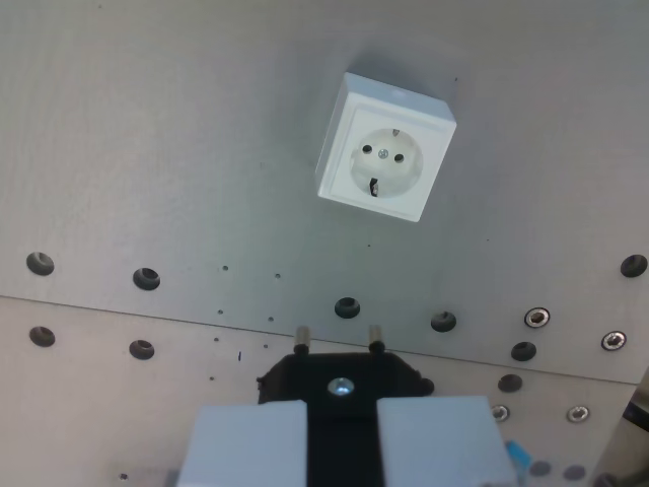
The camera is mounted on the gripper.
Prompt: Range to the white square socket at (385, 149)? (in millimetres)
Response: Roughly 345 millimetres

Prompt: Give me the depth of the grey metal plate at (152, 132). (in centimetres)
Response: Roughly 37.6 centimetres

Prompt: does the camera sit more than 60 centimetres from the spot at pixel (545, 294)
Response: No

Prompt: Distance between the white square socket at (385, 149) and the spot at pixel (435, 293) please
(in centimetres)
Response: Roughly 12.7 centimetres

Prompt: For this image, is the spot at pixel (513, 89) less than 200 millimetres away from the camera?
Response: No

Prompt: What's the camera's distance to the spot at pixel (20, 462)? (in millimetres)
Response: Roughly 504 millimetres

